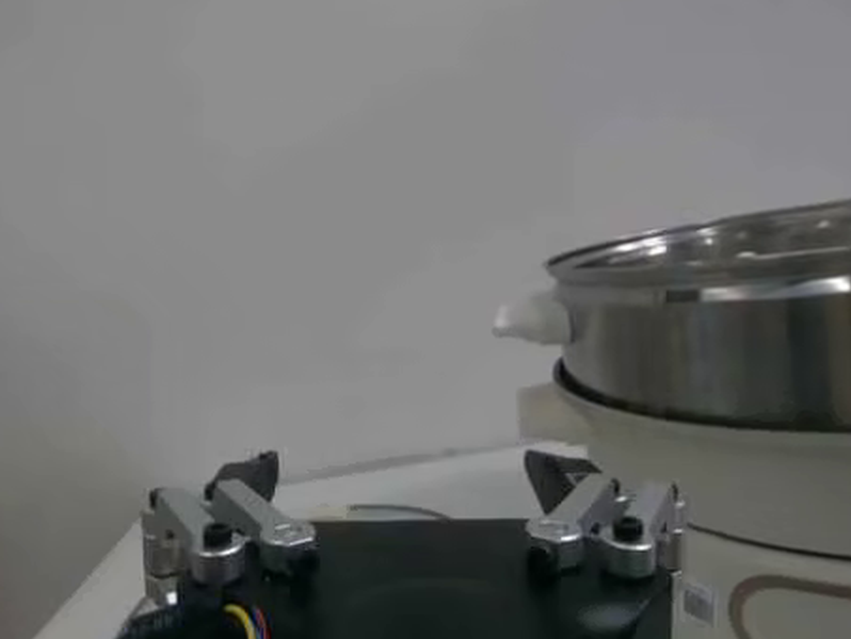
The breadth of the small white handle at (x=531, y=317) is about 4 centimeters.
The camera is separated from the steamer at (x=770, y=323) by 25 centimeters.
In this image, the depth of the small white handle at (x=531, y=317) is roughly 36 centimeters.
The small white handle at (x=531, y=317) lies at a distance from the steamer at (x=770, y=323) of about 13 centimeters.
